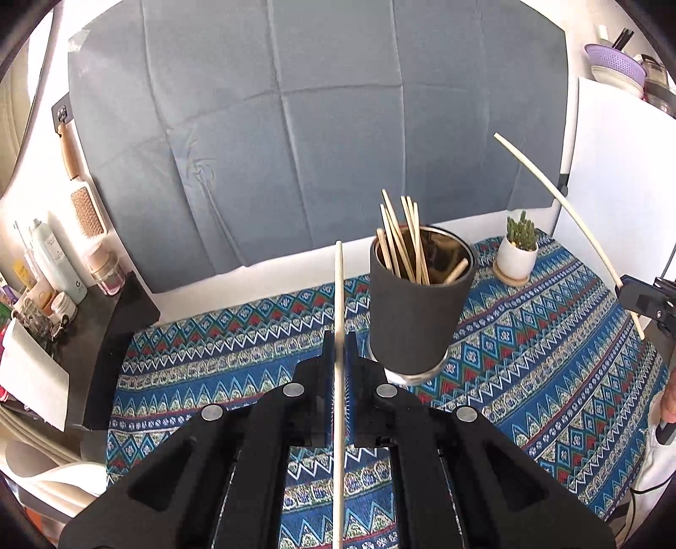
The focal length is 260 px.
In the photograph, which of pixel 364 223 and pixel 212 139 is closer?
pixel 212 139

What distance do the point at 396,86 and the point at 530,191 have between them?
51.9 cm

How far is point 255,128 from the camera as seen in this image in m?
0.353

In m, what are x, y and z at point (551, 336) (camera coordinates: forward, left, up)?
(0.311, -0.353, -0.100)

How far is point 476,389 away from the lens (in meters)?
0.279

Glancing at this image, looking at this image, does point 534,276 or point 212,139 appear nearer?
point 212,139

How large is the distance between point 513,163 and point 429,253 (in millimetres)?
477

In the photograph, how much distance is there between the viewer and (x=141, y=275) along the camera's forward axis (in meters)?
0.453

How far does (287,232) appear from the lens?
0.492m

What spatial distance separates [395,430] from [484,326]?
0.361 metres

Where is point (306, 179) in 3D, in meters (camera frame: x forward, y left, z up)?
(0.432, 0.053, 0.168)

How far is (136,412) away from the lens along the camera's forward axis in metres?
0.271

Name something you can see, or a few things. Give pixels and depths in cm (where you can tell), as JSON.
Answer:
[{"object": "white pot", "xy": [518, 254], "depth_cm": 37.5}, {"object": "black cup", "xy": [416, 313], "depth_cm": 22.8}, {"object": "grey backdrop", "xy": [296, 127], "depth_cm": 36.8}, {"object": "patterned cloth", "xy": [549, 338], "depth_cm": 31.0}, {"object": "chopstick", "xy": [339, 296]}]

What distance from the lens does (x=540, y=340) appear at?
0.313 metres

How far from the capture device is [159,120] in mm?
292

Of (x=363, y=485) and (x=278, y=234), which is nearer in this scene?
(x=363, y=485)

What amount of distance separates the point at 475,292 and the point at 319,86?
0.433 m

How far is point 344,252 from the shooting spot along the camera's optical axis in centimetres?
54.7
